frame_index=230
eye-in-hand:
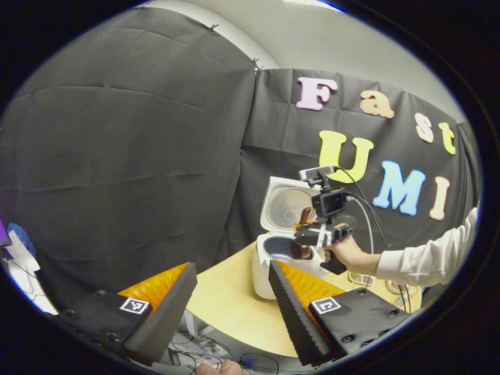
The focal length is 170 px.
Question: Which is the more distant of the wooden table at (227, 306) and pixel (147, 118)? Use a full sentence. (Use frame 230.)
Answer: Between the wooden table at (227, 306) and pixel (147, 118), the greater distance from the camera belongs to pixel (147, 118).

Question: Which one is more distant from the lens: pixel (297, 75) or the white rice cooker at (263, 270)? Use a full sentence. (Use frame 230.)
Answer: Comparing how far pixel (297, 75) and the white rice cooker at (263, 270) are from the camera, the farther is pixel (297, 75).

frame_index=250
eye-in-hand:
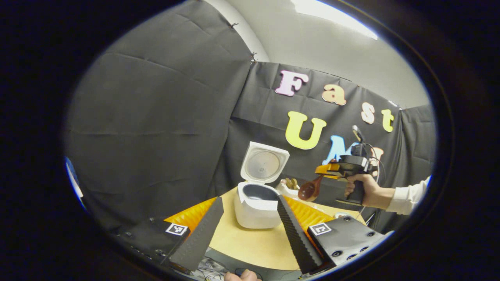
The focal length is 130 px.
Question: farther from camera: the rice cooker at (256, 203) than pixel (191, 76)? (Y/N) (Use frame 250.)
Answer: N

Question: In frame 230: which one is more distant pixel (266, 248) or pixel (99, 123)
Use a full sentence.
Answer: Of pixel (266, 248) and pixel (99, 123), the more remote from the camera is pixel (266, 248).

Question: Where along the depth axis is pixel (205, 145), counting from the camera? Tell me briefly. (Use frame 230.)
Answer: The z-distance from the camera to pixel (205, 145) is 91.6 centimetres.

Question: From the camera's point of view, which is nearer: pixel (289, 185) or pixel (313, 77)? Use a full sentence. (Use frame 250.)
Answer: From the camera's viewpoint, the closer of pixel (289, 185) and pixel (313, 77) is pixel (289, 185).

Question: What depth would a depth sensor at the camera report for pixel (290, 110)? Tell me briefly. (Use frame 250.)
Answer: The z-distance from the camera to pixel (290, 110) is 114.3 centimetres.

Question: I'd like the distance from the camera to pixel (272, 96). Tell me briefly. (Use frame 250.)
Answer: Pixel (272, 96) appears at a camera distance of 121.1 centimetres.

